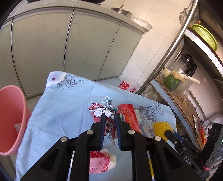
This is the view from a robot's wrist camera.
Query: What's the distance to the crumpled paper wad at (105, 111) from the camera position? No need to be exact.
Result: 12 cm
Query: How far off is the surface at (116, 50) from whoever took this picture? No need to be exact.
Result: 77 cm
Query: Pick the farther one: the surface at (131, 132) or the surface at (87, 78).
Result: the surface at (87, 78)
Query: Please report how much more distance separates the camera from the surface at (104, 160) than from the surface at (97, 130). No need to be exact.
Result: 4 cm
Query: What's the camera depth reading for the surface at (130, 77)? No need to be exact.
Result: 104 cm
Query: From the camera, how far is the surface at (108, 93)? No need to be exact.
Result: 28 cm
